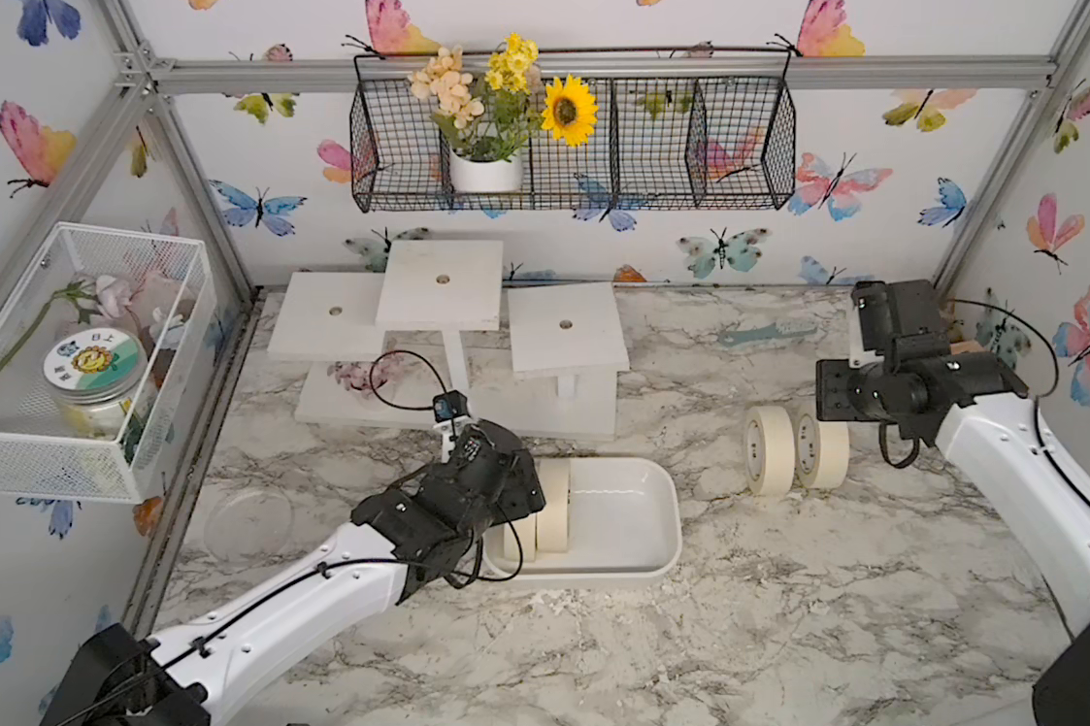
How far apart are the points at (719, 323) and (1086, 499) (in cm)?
73.1
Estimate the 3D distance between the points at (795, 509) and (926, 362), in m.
0.438
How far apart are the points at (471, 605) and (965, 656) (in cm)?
58.8
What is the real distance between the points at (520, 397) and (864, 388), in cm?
51.8
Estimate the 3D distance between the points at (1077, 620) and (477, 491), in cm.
44.5
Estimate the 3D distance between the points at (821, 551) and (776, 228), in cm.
52.3
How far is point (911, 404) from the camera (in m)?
0.591
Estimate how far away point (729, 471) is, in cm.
101.8
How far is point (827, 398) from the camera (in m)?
0.769
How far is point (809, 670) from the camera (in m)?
0.851
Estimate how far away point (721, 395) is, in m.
1.101
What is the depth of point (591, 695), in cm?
83.6
